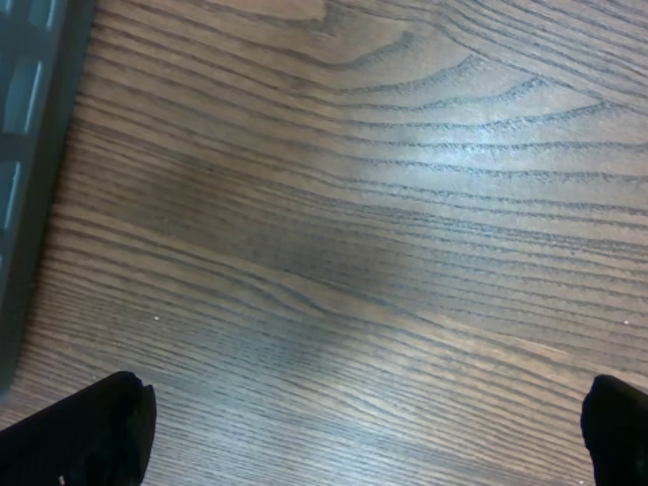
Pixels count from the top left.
- When you look at this picture and think about how far things are from the camera, which would you say is nearer, point 330,116 or point 311,439? Format: JSON
- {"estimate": "point 330,116"}
- How far away does point 400,43 sit from the point where this was shot in centimetres? No need to be exact. Format: JSON
- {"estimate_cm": 19}
- From the camera's point of view, is point 591,61 more than 11 centimeters away? Format: JSON
- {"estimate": true}
- What depth does the camera see point 158,164 at in centimetres? No need to be exact. Format: JSON
- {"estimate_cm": 21}
- Work out how far point 331,141 is from the camera's viewpoint. In centimetres, please. No need to be exact. Format: JSON
- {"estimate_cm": 20}
- the depth at point 504,124 in centimetres? No need to be exact. Format: JSON
- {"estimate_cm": 20}
